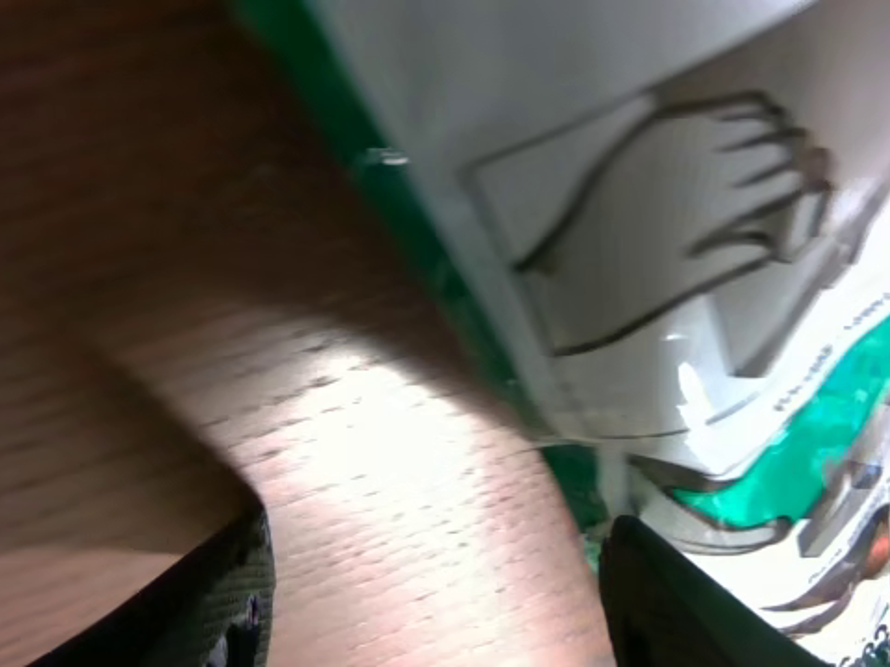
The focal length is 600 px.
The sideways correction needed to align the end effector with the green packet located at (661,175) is 23 mm to the right.
